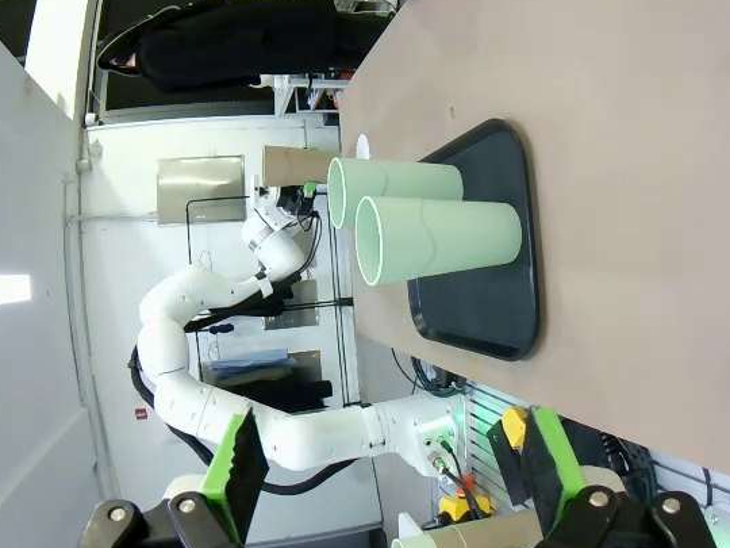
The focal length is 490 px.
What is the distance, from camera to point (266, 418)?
923 mm

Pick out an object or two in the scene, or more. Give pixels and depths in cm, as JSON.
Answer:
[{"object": "mint cups", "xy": [434, 237], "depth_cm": 45.4}]

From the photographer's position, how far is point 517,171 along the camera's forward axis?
1.570ft

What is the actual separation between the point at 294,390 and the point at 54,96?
10.750 feet

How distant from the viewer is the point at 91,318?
388.4 cm

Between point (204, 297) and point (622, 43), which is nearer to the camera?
point (622, 43)

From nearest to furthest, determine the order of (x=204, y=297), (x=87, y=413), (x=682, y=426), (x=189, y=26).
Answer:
1. (x=682, y=426)
2. (x=204, y=297)
3. (x=189, y=26)
4. (x=87, y=413)

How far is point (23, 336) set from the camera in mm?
2717

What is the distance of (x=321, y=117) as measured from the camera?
4369mm

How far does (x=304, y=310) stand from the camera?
4.292m

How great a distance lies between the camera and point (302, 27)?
2.117 meters

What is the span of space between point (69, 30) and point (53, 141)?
3.742 feet

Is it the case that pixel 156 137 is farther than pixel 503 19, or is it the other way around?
pixel 156 137

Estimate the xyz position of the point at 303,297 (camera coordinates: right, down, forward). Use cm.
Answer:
(-54.0, 20.0, 428.3)

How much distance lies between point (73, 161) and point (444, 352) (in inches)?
161.48

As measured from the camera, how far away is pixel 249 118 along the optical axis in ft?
13.912

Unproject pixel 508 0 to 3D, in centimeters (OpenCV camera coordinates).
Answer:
(15.0, -29.3, 45.3)

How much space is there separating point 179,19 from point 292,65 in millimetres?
635
